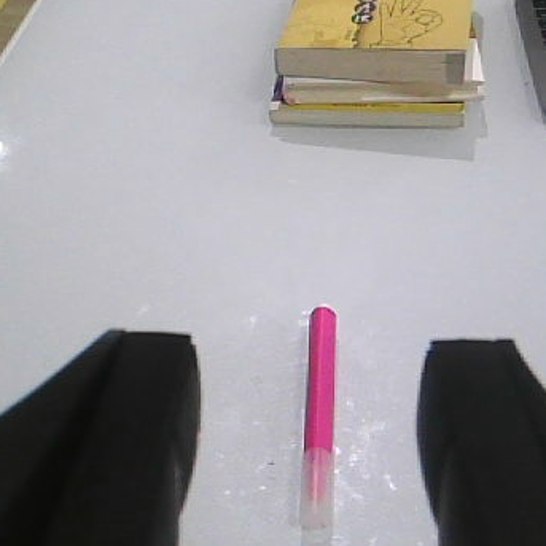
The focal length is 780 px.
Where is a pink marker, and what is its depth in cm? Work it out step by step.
Position in the image: (319, 435)
Edge pixels: (315, 529), (323, 306)
Span in the image = √((323 − 315)² + (529 − 306)²) = 223 px
Physical span ≈ 12.6 cm
Distance from the camera = focal length × physical span / span in the image = 780 × 12.6 / 223 = 44.1 cm
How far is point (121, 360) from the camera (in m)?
0.106
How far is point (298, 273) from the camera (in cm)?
50.9
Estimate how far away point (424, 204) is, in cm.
55.1
